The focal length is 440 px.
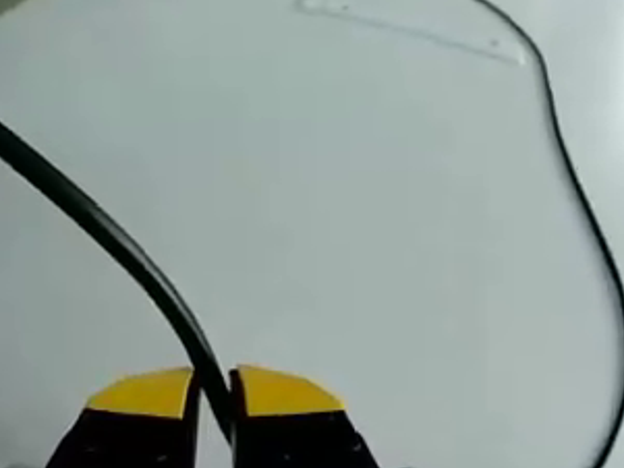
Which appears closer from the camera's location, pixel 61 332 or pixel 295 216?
pixel 61 332

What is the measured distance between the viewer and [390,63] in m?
0.441

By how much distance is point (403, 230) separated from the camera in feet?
1.004

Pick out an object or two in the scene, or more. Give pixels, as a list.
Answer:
- thin black round cable (119, 245)

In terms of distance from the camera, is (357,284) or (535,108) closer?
(357,284)

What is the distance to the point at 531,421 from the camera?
0.741 ft

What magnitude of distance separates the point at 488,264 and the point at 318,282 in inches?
4.81

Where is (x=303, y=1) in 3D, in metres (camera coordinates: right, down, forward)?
(0.001, -0.309, 0.532)

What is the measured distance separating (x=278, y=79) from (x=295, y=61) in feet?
0.134

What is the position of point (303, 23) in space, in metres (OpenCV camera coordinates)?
(-0.001, -0.251, 0.488)

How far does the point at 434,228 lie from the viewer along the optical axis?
12.16 inches

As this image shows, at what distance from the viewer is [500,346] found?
256mm

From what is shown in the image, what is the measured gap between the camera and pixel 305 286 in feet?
0.899

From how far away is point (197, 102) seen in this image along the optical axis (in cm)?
37.9

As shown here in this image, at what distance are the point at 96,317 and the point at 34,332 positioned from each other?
0.043 meters

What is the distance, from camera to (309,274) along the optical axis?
279 millimetres

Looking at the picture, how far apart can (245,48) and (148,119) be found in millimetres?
151

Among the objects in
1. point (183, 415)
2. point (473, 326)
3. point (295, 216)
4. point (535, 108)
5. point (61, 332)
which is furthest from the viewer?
point (535, 108)
